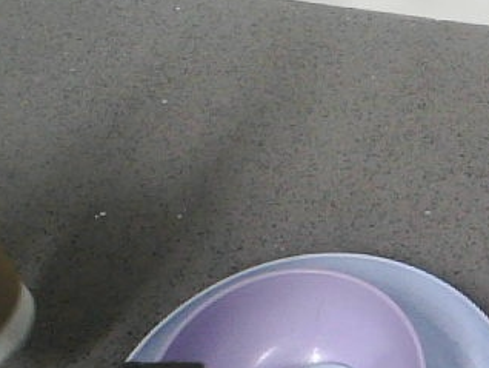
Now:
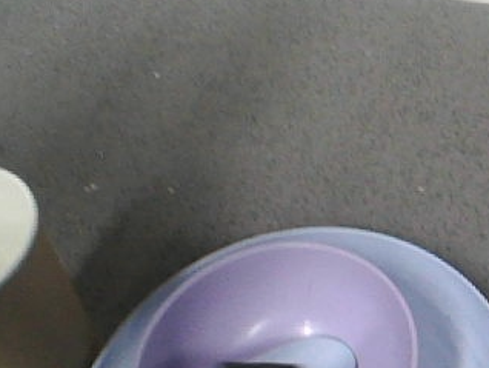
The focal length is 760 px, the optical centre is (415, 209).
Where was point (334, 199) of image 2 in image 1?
[341, 223]
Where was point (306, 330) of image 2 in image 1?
[315, 357]
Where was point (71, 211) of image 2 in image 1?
[81, 239]
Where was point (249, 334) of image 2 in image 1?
[259, 362]
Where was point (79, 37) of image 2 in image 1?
[87, 64]
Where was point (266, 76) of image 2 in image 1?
[273, 101]
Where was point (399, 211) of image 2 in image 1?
[406, 235]
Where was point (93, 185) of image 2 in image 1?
[102, 212]
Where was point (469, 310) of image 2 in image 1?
[478, 335]
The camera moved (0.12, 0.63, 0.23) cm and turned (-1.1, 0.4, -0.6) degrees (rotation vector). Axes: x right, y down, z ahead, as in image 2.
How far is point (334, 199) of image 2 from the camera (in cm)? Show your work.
In image 1: (341, 223)
Lens distortion: small
Without the rotation = (341, 223) rotated by (1.1, -0.4, 0.6) degrees = (336, 208)
Shift in y = 208 − 199 = 9 px, too small to triangulate
Depth by eye ≈ 49.8 cm
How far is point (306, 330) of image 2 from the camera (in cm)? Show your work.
In image 1: (315, 357)
Lens distortion: small
Without the rotation = (315, 357) rotated by (1.1, -0.4, 0.6) degrees = (308, 341)
Shift in y = 341 − 330 = 11 px
Pixels from centre = 341 − 209 = 132 px
Depth = (focal length × move down − pixels from centre × move ahead) / shift = (760 × 0.63 − 132 × 0.23) / 11 = (478.8 − 30.36) / 11 = 448.44 / 11 = 40.8 cm
